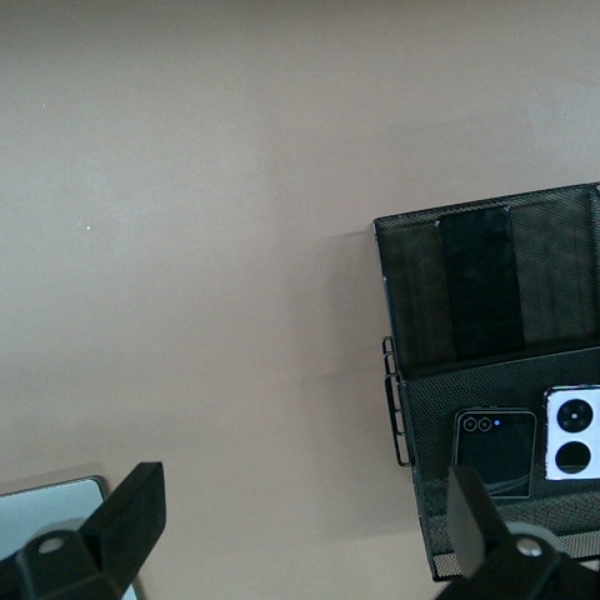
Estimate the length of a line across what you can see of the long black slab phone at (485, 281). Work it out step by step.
Physical span ≈ 7.9 cm
Edge pixels: (447, 287), (516, 278)
Apparent span = √((516 − 447)² + (287 − 278)²) = 70 px
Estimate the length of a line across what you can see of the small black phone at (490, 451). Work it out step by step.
Physical span ≈ 7.3 cm
Edge pixels: (453, 449), (533, 455)
Apparent span = √((533 − 453)² + (455 − 449)²) = 80 px
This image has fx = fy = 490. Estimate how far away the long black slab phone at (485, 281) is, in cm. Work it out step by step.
Distance = focal length × physical span / apparent span = 490 × 7.9 / 70 = 55.3 cm
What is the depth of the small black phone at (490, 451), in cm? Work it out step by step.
Distance = focal length × physical span / apparent span = 490 × 7.3 / 80 = 44.7 cm
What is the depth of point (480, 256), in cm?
53.9
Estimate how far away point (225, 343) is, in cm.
56.2
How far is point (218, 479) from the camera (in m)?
0.589
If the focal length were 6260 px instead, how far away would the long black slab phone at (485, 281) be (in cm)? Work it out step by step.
Distance = focal length × physical span / apparent span = 6260 × 7.9 / 70 = 706.5 cm
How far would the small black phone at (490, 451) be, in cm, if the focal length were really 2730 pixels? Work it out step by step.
Distance = focal length × physical span / apparent span = 2730 × 7.3 / 80 = 249.1 cm
